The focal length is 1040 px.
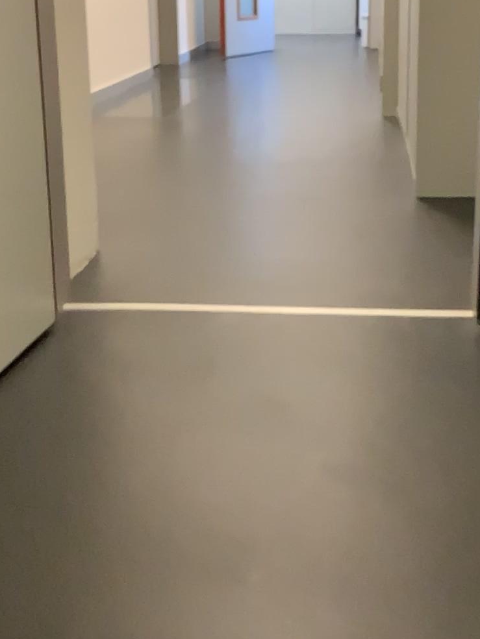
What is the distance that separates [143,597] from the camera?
49.9 inches

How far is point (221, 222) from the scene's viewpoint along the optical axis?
10.1 ft

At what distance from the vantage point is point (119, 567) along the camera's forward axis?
1.33 m

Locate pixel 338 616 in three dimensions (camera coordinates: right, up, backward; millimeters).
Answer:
(113, -337, -1219)

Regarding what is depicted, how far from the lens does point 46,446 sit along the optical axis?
1.66 m

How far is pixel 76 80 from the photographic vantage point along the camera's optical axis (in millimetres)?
2488

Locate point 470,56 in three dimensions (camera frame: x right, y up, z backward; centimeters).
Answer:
(73, 83, -323)

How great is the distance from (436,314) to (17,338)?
2.85 ft

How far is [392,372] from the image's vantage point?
1925mm

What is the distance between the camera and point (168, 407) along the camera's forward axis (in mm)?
1800

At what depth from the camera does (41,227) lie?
2160mm

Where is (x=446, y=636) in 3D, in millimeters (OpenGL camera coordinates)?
(229, -349, -1182)

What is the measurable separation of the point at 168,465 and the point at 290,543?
290mm

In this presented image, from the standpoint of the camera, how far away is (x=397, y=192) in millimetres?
3425
